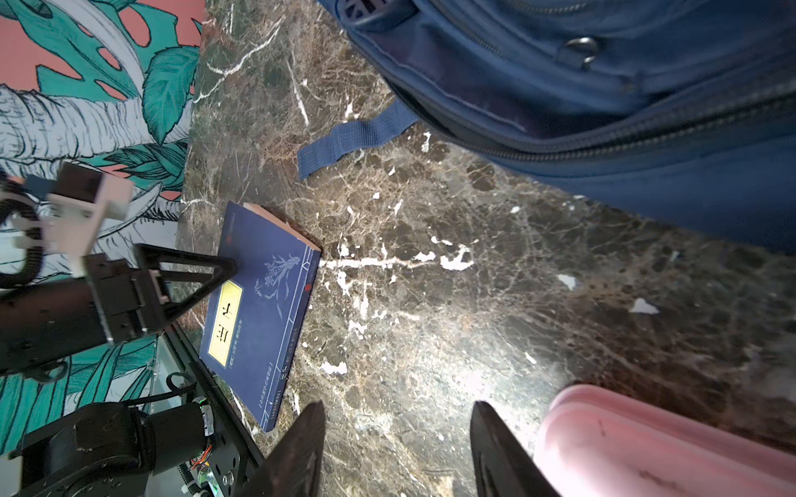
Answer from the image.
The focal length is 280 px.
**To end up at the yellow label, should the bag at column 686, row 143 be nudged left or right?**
Left

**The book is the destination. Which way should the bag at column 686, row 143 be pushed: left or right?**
Left

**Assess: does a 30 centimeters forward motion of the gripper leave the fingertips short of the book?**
No

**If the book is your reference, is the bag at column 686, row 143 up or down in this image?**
Up

